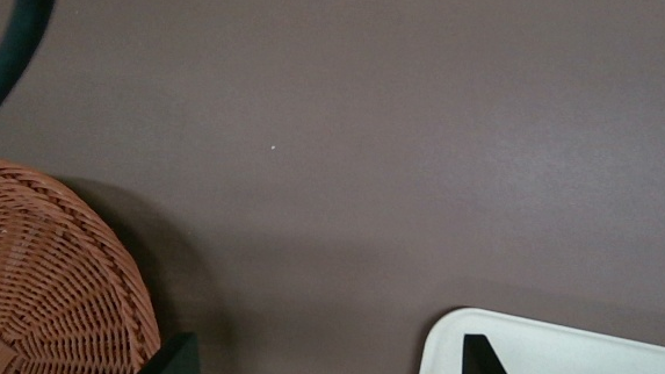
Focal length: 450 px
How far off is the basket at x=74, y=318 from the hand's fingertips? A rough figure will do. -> Approximately 10 in.
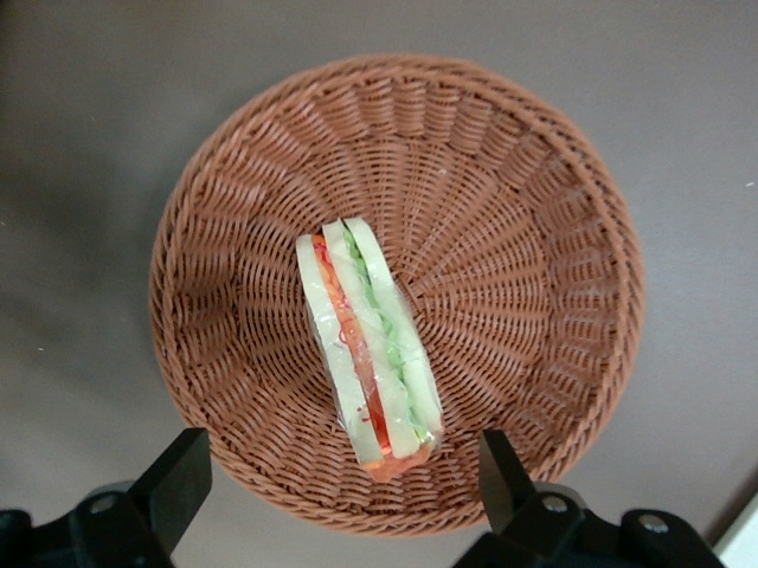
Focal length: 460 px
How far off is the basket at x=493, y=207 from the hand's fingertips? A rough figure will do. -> Approximately 8 in.
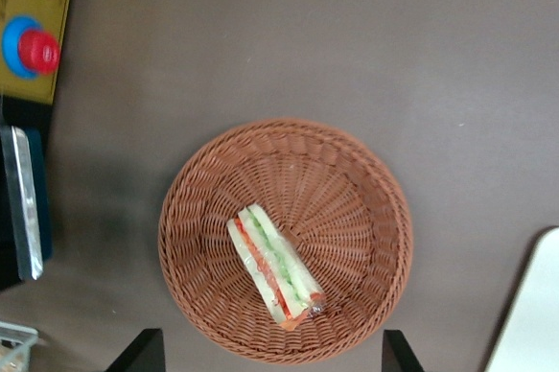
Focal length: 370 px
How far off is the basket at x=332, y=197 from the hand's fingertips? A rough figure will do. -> Approximately 12 in.
